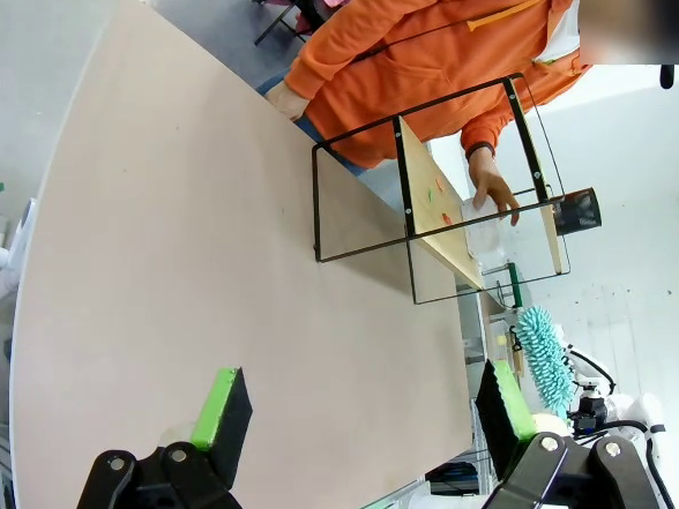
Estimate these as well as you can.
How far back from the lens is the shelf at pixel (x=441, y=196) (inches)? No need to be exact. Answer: The depth is 27in.
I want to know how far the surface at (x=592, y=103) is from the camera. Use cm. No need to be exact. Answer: The camera is 230cm from the surface at (x=592, y=103).
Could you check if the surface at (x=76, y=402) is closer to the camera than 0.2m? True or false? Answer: False.
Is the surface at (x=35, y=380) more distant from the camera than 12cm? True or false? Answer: True.
